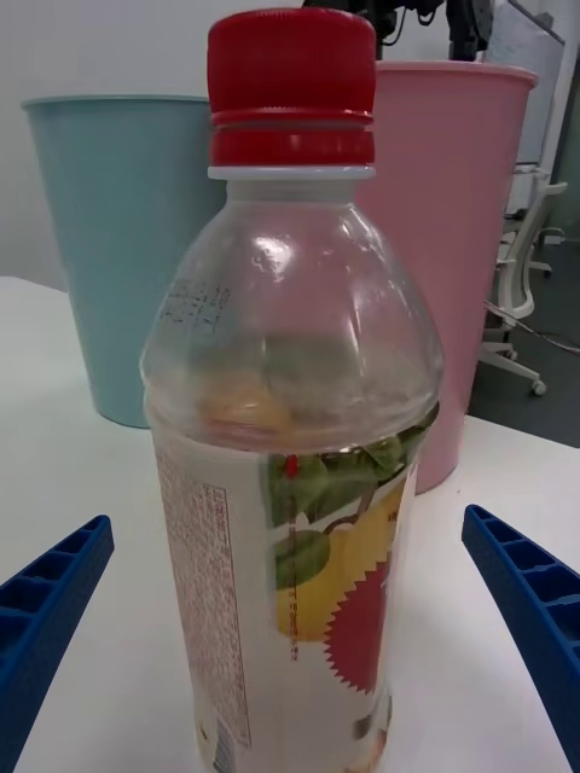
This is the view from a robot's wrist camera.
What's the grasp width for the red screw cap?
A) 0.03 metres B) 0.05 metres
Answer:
A
